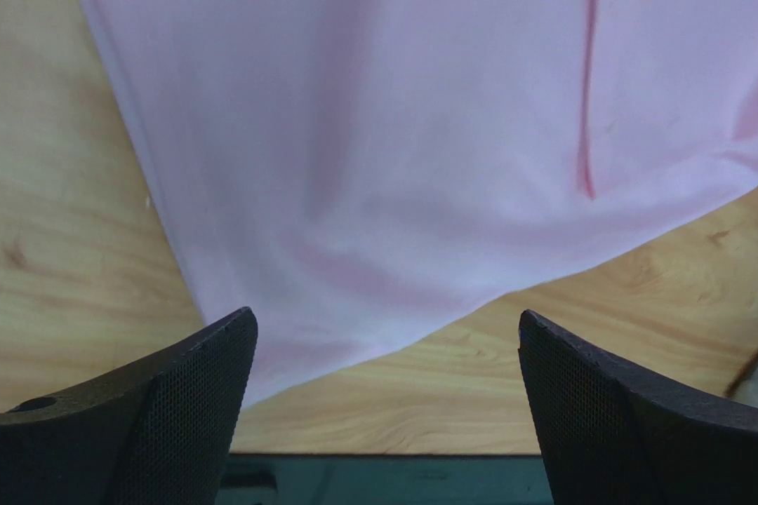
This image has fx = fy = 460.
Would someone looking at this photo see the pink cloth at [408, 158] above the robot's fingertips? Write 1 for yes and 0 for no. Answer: 1
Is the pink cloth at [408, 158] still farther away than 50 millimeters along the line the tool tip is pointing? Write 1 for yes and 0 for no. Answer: 1
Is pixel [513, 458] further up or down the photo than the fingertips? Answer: down
